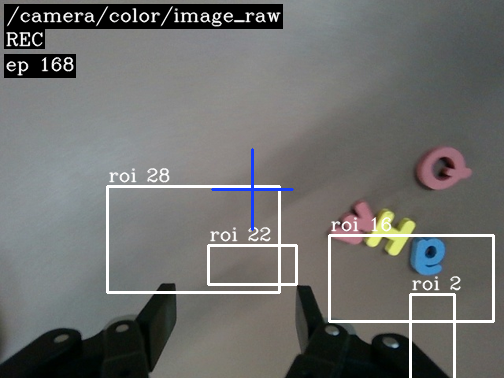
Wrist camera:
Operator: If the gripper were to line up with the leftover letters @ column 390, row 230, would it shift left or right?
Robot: Hmm, right.
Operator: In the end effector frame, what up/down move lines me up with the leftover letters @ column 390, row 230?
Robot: Roughly 2.5 centimeters up.
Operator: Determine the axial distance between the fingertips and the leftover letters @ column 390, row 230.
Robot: Still 8.1 centimeters.
